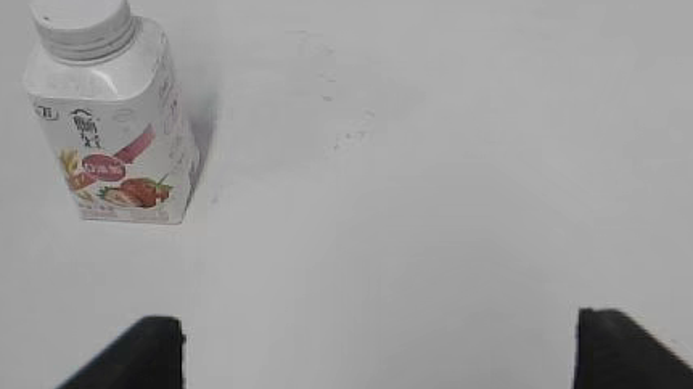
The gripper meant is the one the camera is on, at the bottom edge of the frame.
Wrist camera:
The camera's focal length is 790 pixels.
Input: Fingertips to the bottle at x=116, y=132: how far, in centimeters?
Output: 27.5 cm.
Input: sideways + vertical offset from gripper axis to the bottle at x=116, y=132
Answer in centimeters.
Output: Left 11.7 cm / down 4.5 cm.
